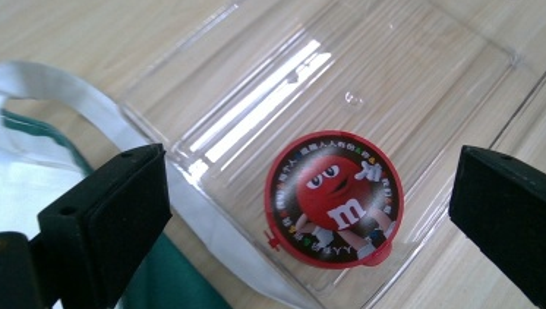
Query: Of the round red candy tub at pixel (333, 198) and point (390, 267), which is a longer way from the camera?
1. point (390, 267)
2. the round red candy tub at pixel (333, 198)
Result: 1
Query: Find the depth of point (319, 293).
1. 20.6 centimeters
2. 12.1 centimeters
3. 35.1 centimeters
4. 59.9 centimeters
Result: 1
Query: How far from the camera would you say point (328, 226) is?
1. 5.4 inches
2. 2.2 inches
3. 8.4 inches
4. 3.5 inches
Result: 1
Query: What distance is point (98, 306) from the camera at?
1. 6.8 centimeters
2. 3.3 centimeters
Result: 1
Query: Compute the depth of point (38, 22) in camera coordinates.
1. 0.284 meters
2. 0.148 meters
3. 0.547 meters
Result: 1
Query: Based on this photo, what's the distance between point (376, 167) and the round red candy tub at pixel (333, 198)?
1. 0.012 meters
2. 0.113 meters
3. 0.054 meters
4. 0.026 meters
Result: 4
